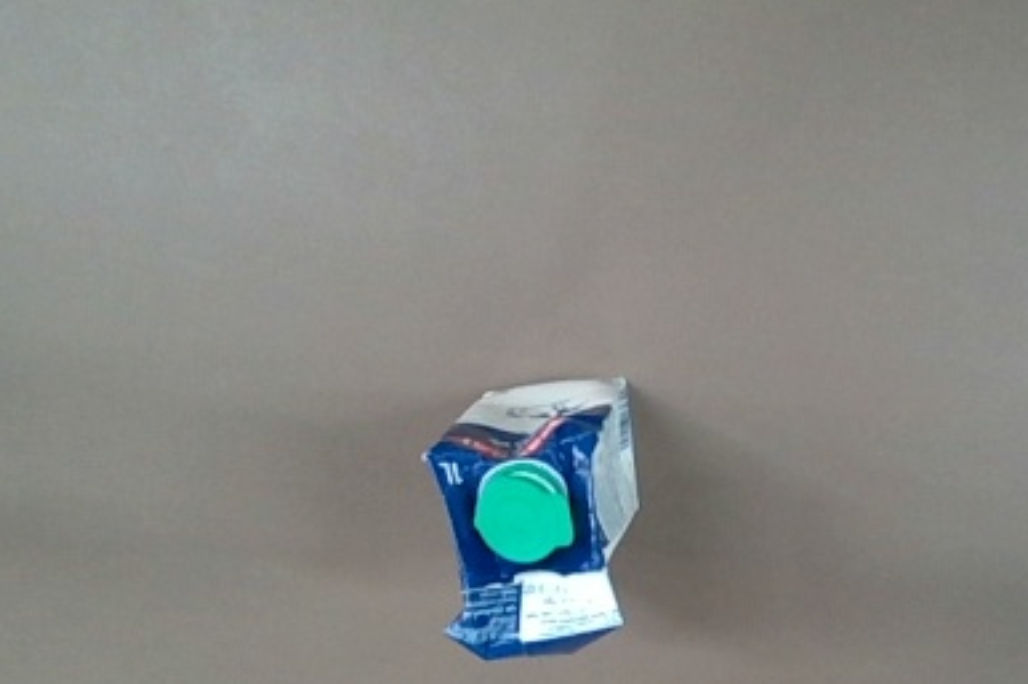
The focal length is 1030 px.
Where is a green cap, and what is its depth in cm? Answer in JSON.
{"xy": [520, 520], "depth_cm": 34.4}
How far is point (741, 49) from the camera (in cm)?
50.3
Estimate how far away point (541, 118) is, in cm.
51.3
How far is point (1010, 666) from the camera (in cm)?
54.4
